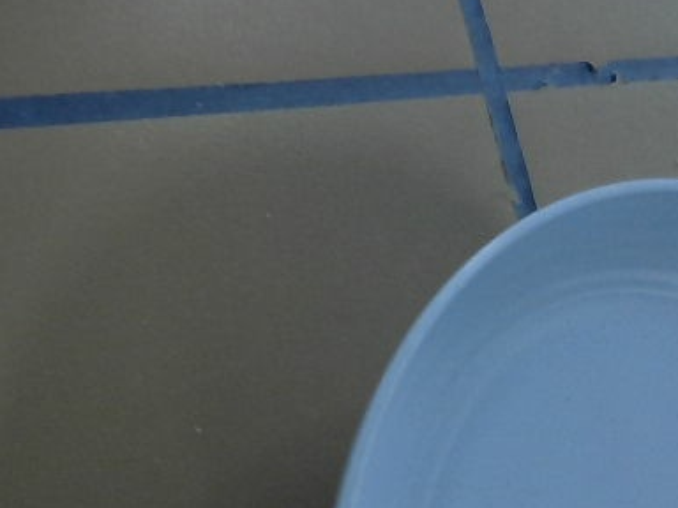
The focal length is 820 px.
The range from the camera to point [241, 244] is 21.3 cm.
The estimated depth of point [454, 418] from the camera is 20.1 cm.
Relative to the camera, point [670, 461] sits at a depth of 22.3 cm.
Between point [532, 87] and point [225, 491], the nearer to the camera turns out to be point [225, 491].
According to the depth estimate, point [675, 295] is 22.8 cm from the camera.
